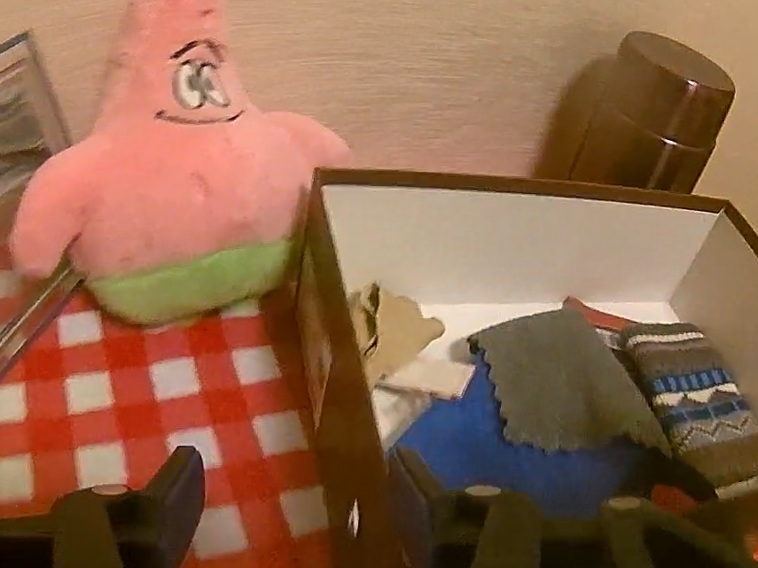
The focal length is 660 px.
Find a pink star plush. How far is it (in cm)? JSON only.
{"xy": [173, 183], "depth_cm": 36.6}
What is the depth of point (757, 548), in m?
0.343
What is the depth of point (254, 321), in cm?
46.3
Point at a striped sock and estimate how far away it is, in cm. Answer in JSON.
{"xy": [700, 405], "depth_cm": 41.9}
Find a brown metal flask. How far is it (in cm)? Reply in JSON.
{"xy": [652, 112], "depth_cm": 46.1}
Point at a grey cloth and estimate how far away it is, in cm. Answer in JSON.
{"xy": [563, 387], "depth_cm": 39.6}
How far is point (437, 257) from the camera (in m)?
0.453
